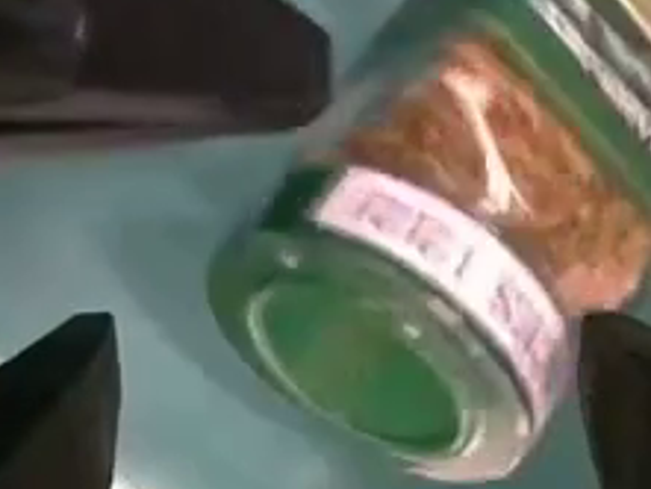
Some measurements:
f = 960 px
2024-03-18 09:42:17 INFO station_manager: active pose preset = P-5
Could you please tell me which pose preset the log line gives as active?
Pose preset P-5.

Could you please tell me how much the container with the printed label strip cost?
I'm sorry, but its price can't be told from the photo.

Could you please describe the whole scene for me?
A clear container with green parts and brownish contents lies tilted on a blue-green surface, with a pale printed label strip near its rounded end. Dark gripper parts show at the lower left and lower right, and another dark object is at the upper left. The picture is rather blurry.

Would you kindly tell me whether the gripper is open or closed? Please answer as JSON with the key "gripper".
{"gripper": "open"}

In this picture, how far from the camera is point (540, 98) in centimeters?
10.9 cm.

